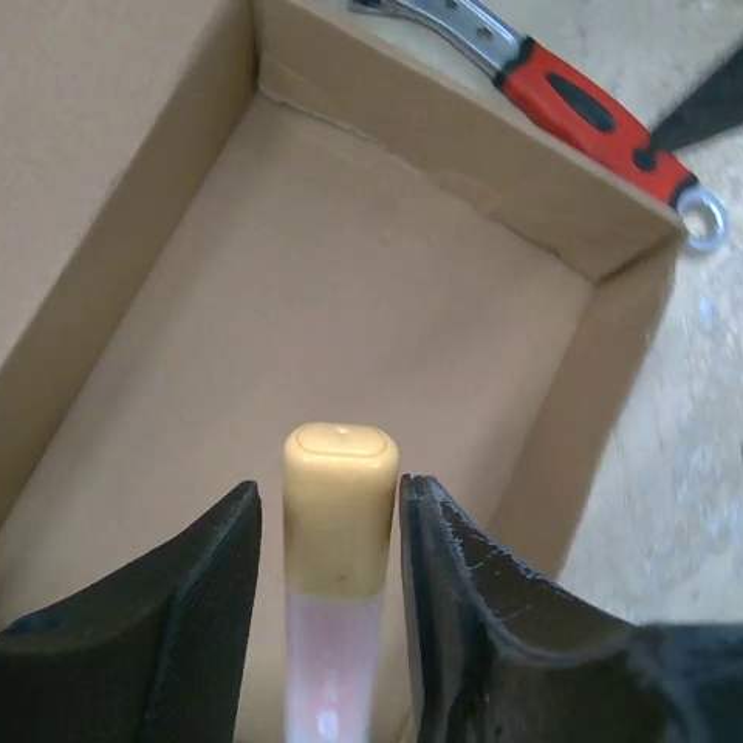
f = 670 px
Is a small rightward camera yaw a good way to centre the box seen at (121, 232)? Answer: no
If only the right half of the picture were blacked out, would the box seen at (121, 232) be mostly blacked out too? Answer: no
